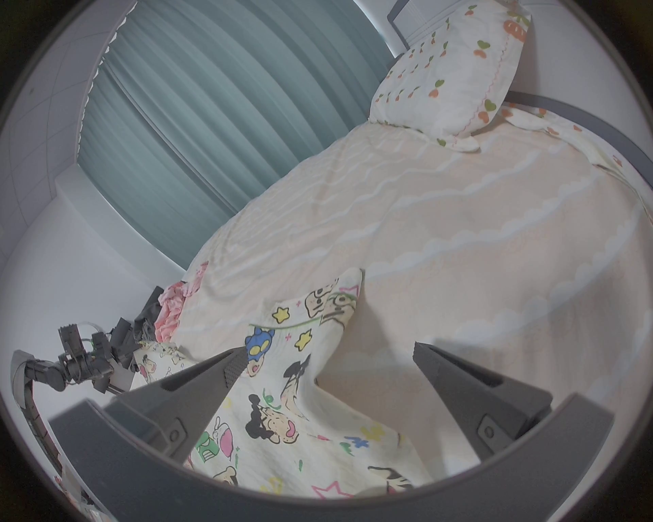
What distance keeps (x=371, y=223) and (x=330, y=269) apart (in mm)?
76

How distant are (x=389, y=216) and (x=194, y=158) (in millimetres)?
1672

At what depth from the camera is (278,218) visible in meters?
0.466

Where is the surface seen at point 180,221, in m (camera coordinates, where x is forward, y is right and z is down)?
(1.587, -1.620, -0.443)

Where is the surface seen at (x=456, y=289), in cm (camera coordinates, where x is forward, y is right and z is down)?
(11.0, 9.5, 2.1)

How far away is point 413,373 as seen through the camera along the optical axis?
3.70 inches

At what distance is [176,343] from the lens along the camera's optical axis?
1.262 feet

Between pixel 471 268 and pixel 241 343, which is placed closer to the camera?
pixel 471 268

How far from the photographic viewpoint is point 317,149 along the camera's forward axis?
1.093m

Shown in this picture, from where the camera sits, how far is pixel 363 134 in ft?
1.861

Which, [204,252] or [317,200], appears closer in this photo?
[317,200]

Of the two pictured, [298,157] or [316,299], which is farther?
[298,157]

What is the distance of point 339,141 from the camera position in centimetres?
74.1

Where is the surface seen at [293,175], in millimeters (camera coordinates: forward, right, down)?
(808, -159, -424)

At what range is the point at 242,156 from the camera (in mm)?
1123

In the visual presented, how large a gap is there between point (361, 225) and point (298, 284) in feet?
0.364

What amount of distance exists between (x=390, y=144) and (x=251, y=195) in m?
1.322

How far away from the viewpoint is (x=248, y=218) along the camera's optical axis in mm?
766

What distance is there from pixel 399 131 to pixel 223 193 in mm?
1485

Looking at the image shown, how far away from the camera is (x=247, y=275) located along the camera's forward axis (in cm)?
34.3

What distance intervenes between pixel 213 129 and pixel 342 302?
60.59 inches

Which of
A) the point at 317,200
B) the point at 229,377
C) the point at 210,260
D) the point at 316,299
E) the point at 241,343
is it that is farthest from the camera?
the point at 210,260

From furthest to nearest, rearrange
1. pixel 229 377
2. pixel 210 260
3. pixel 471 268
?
pixel 210 260 > pixel 471 268 > pixel 229 377
